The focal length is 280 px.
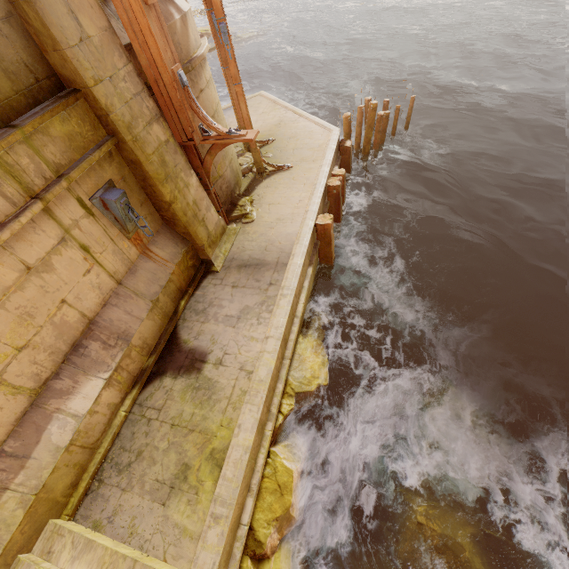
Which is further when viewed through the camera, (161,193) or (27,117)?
(161,193)

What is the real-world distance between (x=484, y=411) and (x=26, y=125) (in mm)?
9059

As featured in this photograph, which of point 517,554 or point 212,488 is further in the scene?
point 517,554

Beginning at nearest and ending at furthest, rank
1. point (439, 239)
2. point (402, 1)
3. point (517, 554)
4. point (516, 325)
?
point (517, 554), point (516, 325), point (439, 239), point (402, 1)

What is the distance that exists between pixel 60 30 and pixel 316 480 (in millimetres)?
8517

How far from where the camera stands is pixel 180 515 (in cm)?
399

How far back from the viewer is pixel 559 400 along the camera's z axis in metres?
6.11

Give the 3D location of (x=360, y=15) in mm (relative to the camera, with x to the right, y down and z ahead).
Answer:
(7648, -27060, 28625)

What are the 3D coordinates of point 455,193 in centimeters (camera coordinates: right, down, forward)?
(635, -338, 1056)

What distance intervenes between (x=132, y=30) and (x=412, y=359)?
8.59 metres

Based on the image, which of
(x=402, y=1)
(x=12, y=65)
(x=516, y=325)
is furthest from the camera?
(x=402, y=1)

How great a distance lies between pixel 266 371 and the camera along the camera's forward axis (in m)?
5.02

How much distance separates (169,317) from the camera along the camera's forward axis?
596cm

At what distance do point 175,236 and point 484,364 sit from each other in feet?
25.4

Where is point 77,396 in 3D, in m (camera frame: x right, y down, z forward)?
(-3.15, 1.71, 4.34)

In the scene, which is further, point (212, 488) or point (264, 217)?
point (264, 217)

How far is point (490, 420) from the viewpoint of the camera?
5793 mm

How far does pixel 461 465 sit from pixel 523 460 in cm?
129

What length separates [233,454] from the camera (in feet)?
14.1

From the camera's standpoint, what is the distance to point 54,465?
3.96 m

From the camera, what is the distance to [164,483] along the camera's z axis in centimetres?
427

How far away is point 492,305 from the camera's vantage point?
25.2 ft

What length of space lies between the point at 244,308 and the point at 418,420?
4396 mm
